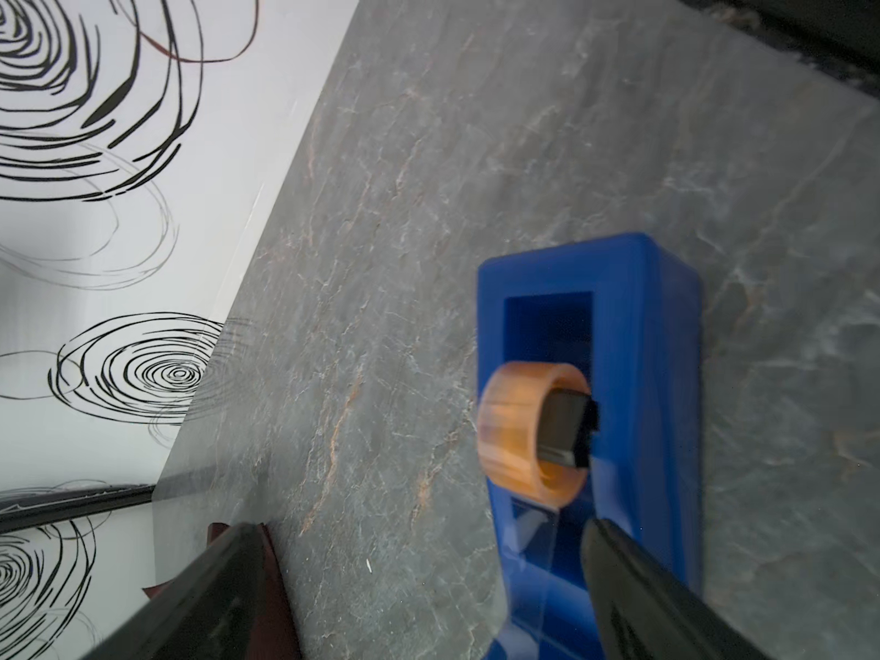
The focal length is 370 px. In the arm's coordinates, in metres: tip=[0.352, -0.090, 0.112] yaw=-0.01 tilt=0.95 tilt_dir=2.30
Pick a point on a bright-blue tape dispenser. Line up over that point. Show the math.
Bright-blue tape dispenser: at (642, 321)
Where the gripper would land: (517, 504)
Error right in the picture ~ 0.046 m
Error up in the picture ~ 0.052 m
Picture right, in the arm's axes = (cos(yaw), sin(yaw)) = (cos(-0.01), sin(-0.01)) = (1.000, -0.010)
Picture up, in the arm's axes = (-sin(yaw), cos(yaw)) = (0.010, 1.000)
Move = error right * picture right + error up * picture up = 0.046 * (1.000, -0.010) + 0.052 * (0.010, 1.000) = (0.047, 0.052) m
Goal = tip + move = (0.352, -0.090) + (0.047, 0.052) = (0.399, -0.038) m
Distance to move = sqrt(0.047**2 + 0.052**2) = 0.070 m
Already lined up (within 0.02 m)? 0.070 >= 0.02, so no
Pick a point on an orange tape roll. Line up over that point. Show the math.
Orange tape roll: at (511, 428)
Where the gripper would land: (517, 504)
Error right in the picture ~ 0.011 m
Error up in the picture ~ 0.025 m
Picture right, in the arm's axes = (cos(yaw), sin(yaw)) = (cos(-0.01), sin(-0.01)) = (1.000, -0.010)
Picture up, in the arm's axes = (-sin(yaw), cos(yaw)) = (0.010, 1.000)
Move = error right * picture right + error up * picture up = 0.011 * (1.000, -0.010) + 0.025 * (0.010, 1.000) = (0.011, 0.025) m
Goal = tip + move = (0.352, -0.090) + (0.011, 0.025) = (0.363, -0.065) m
Distance to move = sqrt(0.011**2 + 0.025**2) = 0.027 m
Already lined up (within 0.02 m)? 0.027 >= 0.02, so no
